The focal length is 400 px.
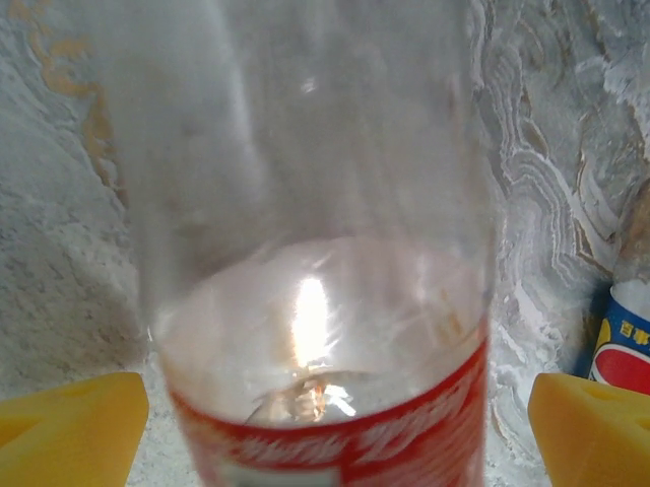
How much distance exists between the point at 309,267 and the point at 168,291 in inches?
1.46

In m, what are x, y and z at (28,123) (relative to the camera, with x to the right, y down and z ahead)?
(-0.060, -0.024, 0.079)

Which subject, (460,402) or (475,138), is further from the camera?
(460,402)

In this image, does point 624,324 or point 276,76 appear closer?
point 276,76

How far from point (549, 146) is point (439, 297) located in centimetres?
6.2

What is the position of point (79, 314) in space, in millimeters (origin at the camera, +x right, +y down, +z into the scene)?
(-59, 17, 93)

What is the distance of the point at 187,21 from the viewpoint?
0.275 ft

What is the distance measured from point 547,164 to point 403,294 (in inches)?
2.60

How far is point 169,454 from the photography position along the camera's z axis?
11.3cm

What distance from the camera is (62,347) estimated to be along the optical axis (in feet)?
0.308

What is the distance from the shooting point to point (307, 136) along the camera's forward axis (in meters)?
0.100

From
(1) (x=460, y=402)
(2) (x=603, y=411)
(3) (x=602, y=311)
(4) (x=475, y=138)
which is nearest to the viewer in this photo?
(2) (x=603, y=411)

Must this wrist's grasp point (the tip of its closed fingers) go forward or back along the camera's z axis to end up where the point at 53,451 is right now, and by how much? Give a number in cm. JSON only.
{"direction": "back", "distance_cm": 2.8}

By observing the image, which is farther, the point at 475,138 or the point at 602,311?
the point at 602,311

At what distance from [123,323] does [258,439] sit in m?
0.051

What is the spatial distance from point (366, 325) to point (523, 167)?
0.237 ft

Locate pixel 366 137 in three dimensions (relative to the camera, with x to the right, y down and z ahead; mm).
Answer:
(10, -28, 106)

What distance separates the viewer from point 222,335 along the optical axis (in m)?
0.108

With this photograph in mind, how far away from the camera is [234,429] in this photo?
11.3 centimetres

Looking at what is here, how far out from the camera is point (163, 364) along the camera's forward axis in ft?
0.346

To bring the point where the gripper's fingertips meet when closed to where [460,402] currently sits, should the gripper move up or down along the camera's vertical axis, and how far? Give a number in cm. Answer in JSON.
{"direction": "down", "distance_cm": 2.2}

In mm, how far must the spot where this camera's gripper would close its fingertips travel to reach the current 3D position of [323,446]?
39

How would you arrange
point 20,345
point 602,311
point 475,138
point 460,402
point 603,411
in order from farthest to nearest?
1. point 602,311
2. point 460,402
3. point 475,138
4. point 20,345
5. point 603,411

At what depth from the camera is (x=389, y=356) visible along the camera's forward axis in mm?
126

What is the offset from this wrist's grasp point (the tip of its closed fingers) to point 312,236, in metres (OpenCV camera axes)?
(-0.006, -0.037, 0.016)

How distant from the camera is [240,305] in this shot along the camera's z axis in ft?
0.351
